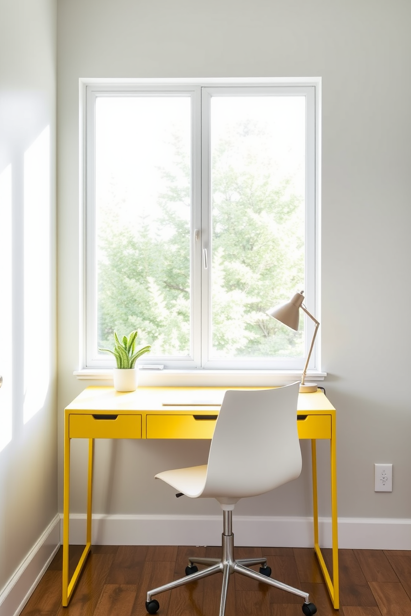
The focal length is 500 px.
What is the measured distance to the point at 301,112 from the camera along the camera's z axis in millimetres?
2606

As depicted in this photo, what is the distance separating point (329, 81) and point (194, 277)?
1.18m

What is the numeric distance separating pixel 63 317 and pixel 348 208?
1.53 meters

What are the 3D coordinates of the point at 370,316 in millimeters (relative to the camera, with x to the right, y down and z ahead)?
(817, 42, 2503)

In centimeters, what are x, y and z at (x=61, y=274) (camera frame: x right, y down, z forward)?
(-73, -17, 254)

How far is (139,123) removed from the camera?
2621 millimetres

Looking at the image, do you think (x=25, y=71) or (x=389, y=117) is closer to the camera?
(x=25, y=71)

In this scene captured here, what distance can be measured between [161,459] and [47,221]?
4.27 ft

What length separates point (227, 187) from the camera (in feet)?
8.58

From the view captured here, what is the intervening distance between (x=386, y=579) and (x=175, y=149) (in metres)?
2.27

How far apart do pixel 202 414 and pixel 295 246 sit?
1.05 metres

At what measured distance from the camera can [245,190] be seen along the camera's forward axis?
2.62 metres

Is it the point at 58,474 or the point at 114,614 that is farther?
the point at 58,474

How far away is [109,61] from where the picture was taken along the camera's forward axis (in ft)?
8.14

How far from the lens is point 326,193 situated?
98.0 inches

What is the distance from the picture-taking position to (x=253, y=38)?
8.07 ft

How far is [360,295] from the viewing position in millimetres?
2503

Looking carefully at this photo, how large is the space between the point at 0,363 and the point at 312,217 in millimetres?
1660

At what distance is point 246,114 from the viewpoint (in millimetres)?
2606

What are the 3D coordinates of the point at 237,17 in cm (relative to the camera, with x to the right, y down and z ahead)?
(16, -143, 245)

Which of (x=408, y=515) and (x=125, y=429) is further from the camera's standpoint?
(x=408, y=515)
